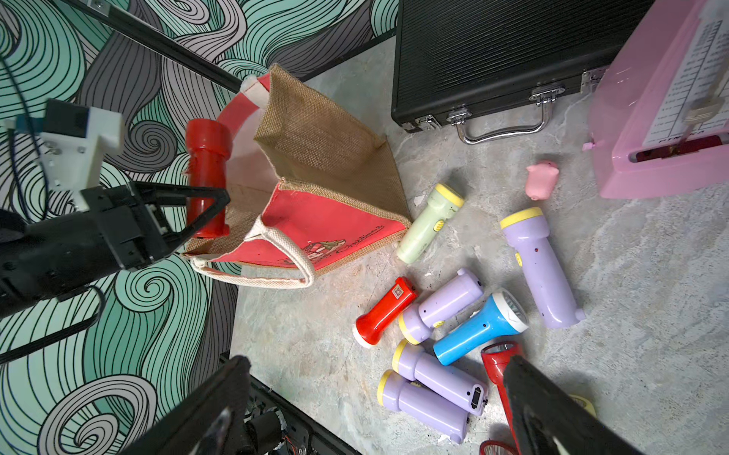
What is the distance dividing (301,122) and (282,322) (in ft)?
1.402

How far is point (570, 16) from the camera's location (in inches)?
10.76

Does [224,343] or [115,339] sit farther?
[224,343]

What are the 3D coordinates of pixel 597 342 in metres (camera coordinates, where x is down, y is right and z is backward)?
(0.117, 0.240, -0.272)

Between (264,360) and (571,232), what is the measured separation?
637 mm

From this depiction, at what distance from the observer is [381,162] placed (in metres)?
0.458

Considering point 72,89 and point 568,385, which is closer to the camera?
point 568,385

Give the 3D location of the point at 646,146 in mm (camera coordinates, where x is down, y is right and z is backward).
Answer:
(-63, 235, -218)

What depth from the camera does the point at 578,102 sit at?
1.016ft

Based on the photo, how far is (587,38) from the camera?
26.1 cm

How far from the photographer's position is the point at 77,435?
0.522 m

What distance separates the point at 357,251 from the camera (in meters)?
0.466

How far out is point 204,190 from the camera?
0.270 metres

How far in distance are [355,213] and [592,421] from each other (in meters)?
0.300

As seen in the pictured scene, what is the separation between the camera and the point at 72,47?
1.685ft

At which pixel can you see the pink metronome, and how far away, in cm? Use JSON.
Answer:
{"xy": [662, 99], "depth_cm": 17.3}

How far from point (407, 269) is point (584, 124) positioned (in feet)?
0.935

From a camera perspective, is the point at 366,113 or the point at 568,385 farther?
the point at 366,113
